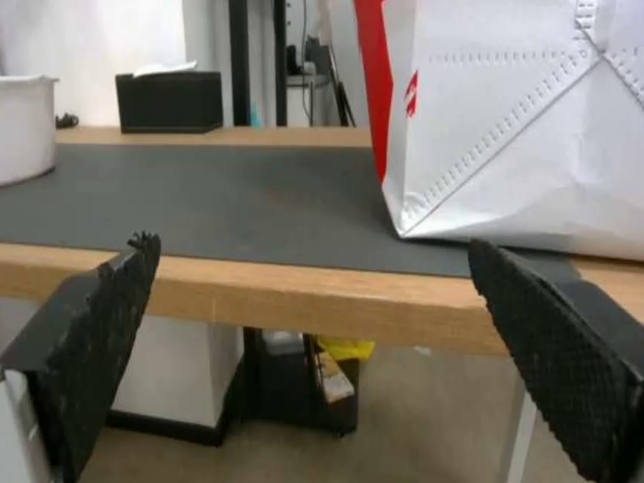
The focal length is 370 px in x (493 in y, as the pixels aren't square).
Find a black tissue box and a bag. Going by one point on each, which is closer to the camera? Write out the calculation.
Black tissue box: pixel (178, 101), depth ≈ 77.2 cm
Bag: pixel (510, 78), depth ≈ 21.8 cm
Comparison: 21.8 < 77.2
Closer: bag
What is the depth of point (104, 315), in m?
0.09
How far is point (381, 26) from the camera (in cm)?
25.5
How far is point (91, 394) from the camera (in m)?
0.09
